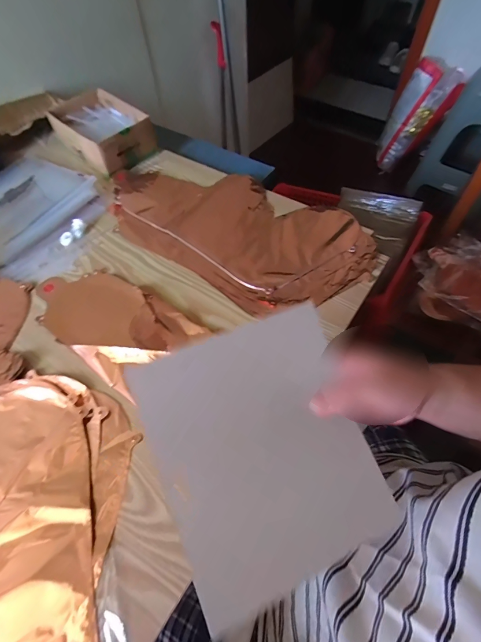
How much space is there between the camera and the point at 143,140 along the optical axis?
634 mm

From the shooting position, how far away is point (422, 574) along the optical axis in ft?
0.76

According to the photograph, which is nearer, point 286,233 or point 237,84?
point 286,233

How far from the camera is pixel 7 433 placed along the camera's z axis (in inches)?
14.85

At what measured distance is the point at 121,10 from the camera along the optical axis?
32.79 inches

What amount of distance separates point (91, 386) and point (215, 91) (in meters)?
1.15

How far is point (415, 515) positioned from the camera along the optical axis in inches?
10.86

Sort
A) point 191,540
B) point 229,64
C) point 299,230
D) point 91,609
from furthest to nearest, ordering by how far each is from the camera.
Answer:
point 229,64, point 299,230, point 91,609, point 191,540

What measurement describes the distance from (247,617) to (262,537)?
4.9cm

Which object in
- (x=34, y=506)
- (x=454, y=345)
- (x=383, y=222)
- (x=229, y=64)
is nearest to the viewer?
(x=34, y=506)

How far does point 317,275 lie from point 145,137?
44.2 centimetres

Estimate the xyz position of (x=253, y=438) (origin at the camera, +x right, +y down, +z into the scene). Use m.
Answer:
(0.012, 0.109, 0.300)

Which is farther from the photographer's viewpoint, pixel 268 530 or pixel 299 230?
pixel 299 230

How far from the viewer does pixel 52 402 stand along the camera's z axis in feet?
1.28

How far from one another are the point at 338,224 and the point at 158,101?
33.02 inches

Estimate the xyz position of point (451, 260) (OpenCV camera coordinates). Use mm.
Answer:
(533, -152, 818)

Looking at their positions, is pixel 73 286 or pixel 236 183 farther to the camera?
pixel 236 183

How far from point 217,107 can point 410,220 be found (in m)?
0.82

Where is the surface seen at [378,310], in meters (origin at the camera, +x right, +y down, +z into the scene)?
(0.295, -0.022, 0.693)

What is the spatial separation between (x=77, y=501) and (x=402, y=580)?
309mm

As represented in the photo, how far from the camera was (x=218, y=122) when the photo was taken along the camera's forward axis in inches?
48.17

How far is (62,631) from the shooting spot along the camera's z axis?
286 millimetres

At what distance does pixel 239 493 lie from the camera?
0.28 m
